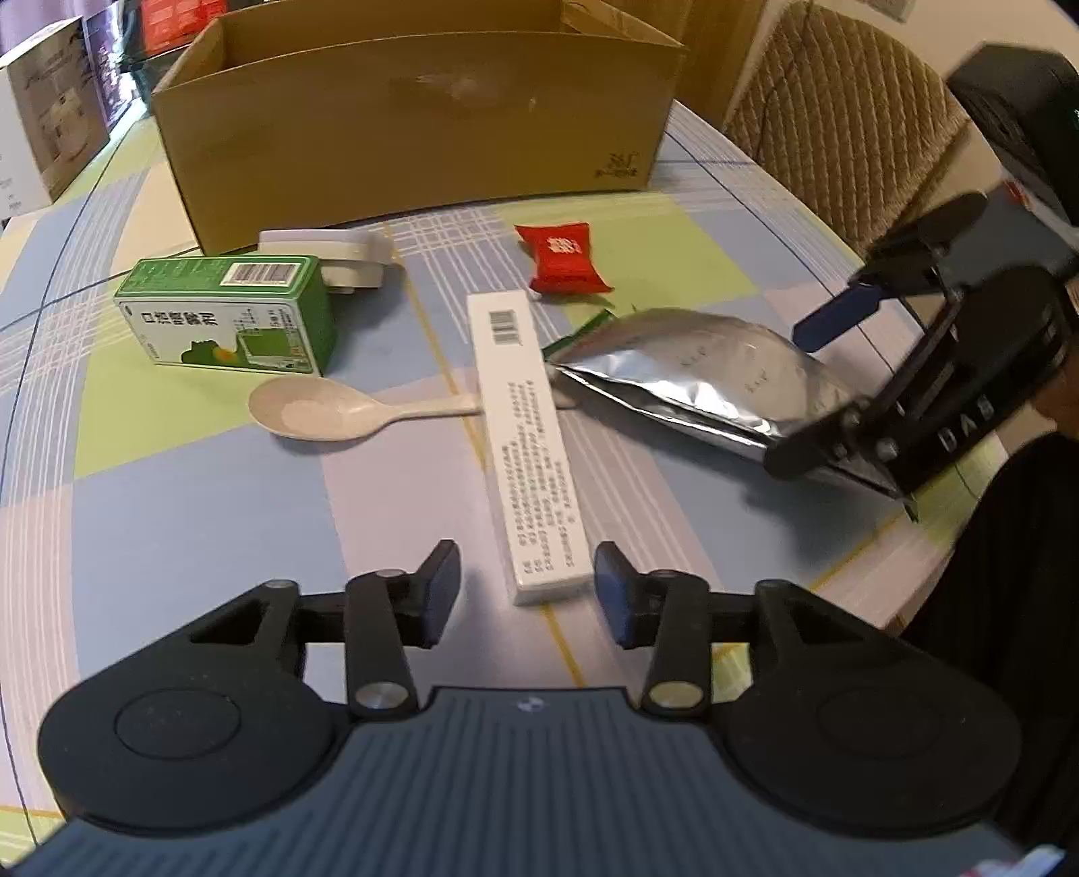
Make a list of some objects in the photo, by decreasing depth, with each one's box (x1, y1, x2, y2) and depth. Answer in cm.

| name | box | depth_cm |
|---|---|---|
| brown woven chair | [726, 2, 968, 255] | 62.7 |
| red packet | [515, 223, 612, 294] | 27.5 |
| white plastic object | [257, 229, 393, 293] | 22.0 |
| white plastic object | [248, 376, 482, 441] | 21.5 |
| brown cardboard box | [154, 0, 684, 254] | 21.4 |
| green and white box | [115, 255, 336, 374] | 19.7 |
| white product box | [467, 290, 592, 603] | 16.6 |

